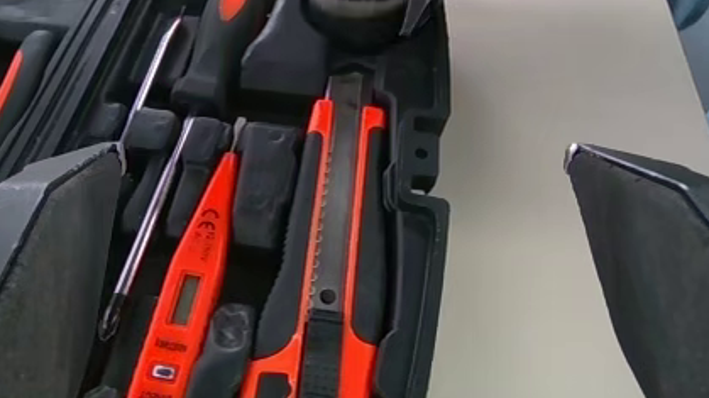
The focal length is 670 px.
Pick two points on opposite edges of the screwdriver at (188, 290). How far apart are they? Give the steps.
Physical size: about 1.8 cm
Edges: (164, 283), (217, 300)
Apparent size = sqrt((217 - 164)^2 + (300 - 283)^2) = 56 px
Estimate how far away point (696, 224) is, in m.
0.07
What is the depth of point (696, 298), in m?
0.07
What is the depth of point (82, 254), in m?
0.08
